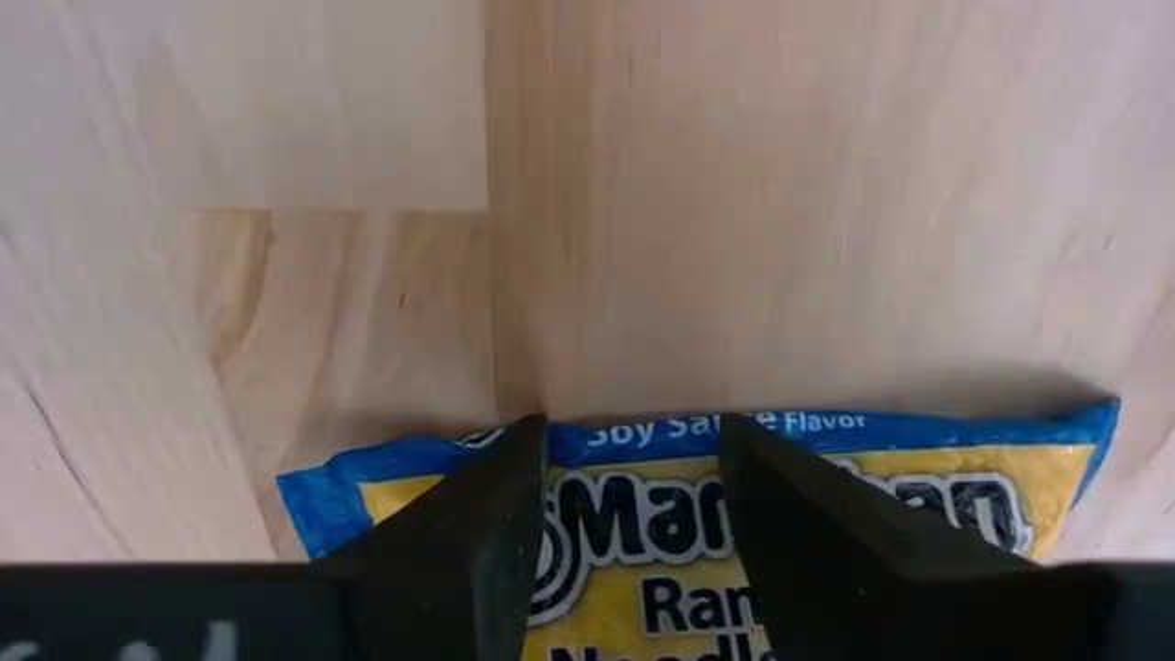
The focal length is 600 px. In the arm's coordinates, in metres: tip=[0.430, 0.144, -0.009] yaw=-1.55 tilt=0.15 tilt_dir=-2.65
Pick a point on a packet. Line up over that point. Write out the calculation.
Packet: at (933, 463)
Going straight down, the gripper lands at: (643, 434)
Offset right in the picture ≈ 0.046 m
Offset up in the picture ≈ 0.003 m
Picture right, in the arm's axes = (cos(yaw), sin(yaw)) = (cos(-1.55), sin(-1.55)) = (0.021, -1.000)
Picture up, in the arm's axes = (-sin(yaw), cos(yaw)) = (1.000, 0.021)
Move = offset right · picture right + offset up · picture up = 0.046 · (0.021, -1.000) + 0.003 · (1.000, 0.021) = (0.004, -0.046) m
Goal = tip + move = (0.430, 0.144) + (0.004, -0.046) = (0.434, 0.098) m
Length of the move = √(0.004² + (-0.046)²) = 0.046 m
Lined up before the move (within 0.02 m)? 0.046 ≥ 0.02, so no
